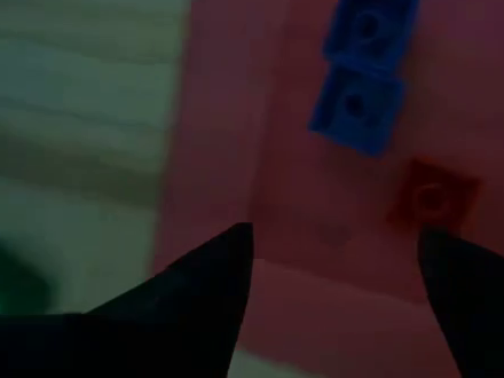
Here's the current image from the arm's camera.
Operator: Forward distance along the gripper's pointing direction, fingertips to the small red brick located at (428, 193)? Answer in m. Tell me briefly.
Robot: 0.049 meters or so.
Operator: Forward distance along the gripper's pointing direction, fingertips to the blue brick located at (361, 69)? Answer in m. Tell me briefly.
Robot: 0.066 meters or so.
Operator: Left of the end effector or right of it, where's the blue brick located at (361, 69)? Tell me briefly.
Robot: My answer: right.
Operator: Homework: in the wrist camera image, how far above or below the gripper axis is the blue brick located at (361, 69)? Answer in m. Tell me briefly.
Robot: 0.041 meters up.
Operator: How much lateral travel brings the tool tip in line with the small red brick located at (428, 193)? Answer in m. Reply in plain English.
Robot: Roughly 0.042 meters to the right for the small red brick located at (428, 193).
